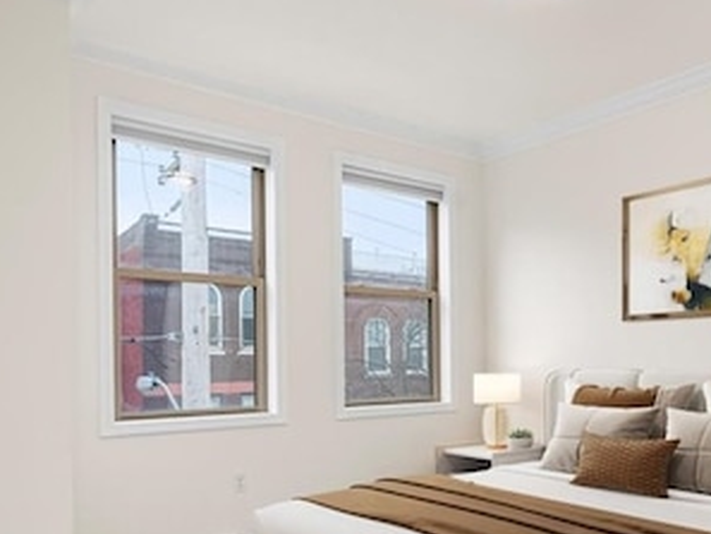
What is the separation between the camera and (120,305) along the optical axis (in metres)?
4.27

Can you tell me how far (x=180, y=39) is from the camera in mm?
4025

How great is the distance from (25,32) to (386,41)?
154cm

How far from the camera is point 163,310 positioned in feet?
14.4

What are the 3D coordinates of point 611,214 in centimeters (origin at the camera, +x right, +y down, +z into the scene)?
(161, -34, 442)

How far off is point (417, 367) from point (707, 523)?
9.87 feet

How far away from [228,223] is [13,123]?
4.65 ft

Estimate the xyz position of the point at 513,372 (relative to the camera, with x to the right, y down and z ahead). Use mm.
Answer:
(1139, 756, 5074)

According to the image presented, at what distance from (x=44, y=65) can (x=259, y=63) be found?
3.61ft

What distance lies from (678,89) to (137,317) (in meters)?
3.29

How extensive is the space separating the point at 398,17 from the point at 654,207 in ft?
5.94

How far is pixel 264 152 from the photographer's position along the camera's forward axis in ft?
15.3

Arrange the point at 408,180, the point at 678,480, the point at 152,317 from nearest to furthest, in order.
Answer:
the point at 678,480, the point at 152,317, the point at 408,180

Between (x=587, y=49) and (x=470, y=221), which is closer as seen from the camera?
(x=587, y=49)

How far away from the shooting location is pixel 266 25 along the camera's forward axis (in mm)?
3779

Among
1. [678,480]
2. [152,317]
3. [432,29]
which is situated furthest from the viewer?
[152,317]

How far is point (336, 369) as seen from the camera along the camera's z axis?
4.71 m

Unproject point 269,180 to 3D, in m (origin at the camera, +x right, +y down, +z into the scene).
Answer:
(-0.47, -0.50, 4.68)

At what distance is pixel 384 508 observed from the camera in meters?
2.84

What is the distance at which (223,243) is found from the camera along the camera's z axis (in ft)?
15.1

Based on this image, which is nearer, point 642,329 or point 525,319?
point 642,329

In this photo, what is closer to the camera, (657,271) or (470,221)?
(657,271)

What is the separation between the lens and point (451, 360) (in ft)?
17.1
